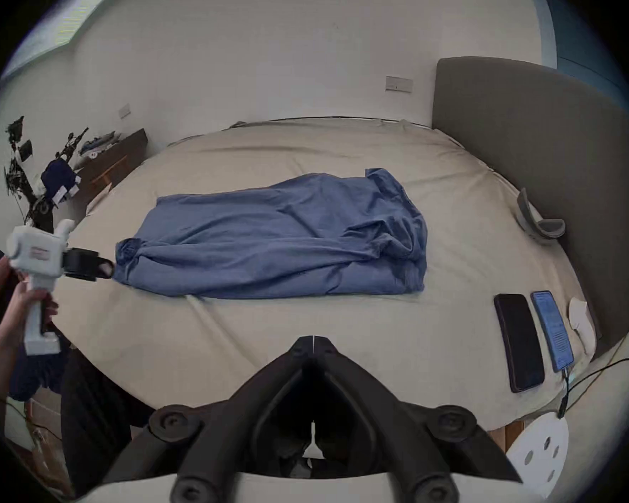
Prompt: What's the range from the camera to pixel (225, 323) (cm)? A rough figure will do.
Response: About 24cm.

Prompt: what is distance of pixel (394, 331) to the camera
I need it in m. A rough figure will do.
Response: About 0.22m.

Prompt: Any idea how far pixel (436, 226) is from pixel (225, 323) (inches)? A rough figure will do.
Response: About 16in.

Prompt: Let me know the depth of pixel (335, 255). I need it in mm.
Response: About 298mm.

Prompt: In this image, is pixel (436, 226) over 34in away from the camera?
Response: No.

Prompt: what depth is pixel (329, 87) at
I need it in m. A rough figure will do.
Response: About 0.99m.

